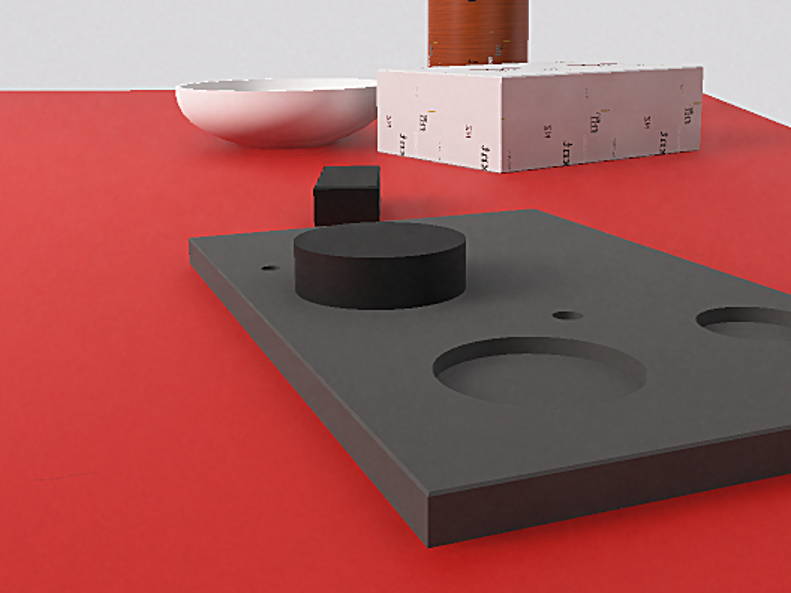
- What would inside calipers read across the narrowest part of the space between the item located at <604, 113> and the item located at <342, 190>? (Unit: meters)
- 0.10 m
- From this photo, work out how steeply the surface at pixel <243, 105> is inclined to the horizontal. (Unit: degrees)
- 79°
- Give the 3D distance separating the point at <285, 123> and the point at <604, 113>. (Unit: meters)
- 0.18 m
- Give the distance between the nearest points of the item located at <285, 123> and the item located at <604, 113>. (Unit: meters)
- 0.01 m
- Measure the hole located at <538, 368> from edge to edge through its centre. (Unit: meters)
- 0.04 m
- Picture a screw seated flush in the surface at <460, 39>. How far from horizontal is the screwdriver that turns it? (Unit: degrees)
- 0°
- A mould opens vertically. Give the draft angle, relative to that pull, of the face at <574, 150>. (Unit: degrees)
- 0°
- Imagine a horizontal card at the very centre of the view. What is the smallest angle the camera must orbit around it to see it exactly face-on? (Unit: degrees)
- 75°
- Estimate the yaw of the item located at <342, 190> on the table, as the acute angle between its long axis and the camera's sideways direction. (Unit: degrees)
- 90°
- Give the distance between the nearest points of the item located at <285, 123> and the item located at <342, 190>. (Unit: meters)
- 0.16 m
